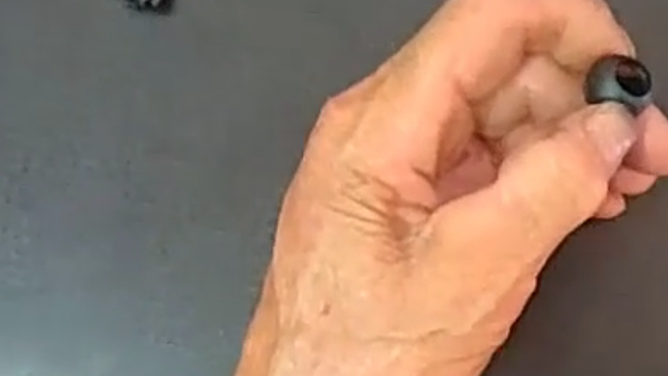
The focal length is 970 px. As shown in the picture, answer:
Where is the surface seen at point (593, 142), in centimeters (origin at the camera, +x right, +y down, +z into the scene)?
(5.8, -1.0, 21.3)

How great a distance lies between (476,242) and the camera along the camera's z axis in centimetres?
20.1

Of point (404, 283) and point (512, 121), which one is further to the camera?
point (512, 121)

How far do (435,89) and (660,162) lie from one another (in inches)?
2.48

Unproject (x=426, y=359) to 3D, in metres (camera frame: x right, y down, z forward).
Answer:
(0.020, 0.036, 0.203)

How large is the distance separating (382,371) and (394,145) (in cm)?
4.8

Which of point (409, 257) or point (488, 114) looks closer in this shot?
point (409, 257)

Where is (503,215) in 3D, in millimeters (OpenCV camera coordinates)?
(36, 6, 204)

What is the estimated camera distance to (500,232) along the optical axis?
20.1 centimetres

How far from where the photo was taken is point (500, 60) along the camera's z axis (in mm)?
215

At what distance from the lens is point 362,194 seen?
208 mm

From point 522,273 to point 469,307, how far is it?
0.01m

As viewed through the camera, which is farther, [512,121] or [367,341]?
[512,121]

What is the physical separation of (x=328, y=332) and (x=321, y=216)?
0.03m

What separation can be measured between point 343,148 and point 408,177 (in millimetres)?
16

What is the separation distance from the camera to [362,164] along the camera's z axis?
0.21m

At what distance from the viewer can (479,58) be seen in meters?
0.21

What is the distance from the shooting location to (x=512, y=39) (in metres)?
0.21

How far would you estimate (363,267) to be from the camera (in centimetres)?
20.5

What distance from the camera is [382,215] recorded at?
20.9 centimetres
